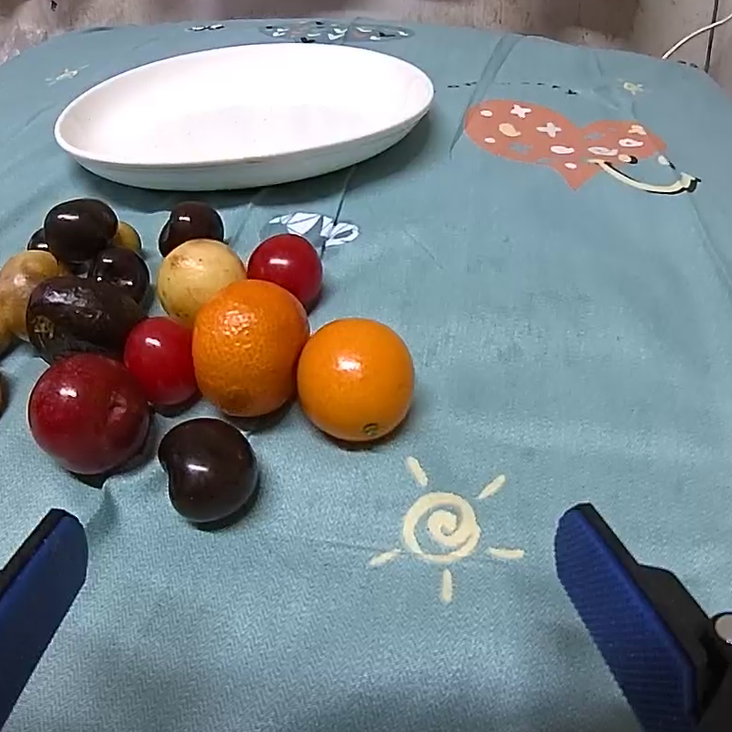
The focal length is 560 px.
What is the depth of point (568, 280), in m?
0.233
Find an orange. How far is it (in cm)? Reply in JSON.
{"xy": [252, 326], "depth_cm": 17.0}
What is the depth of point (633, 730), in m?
0.105
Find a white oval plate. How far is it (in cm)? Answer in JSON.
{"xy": [257, 114], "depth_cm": 38.0}
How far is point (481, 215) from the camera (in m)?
0.272
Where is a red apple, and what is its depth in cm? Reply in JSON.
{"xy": [90, 408], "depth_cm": 15.9}
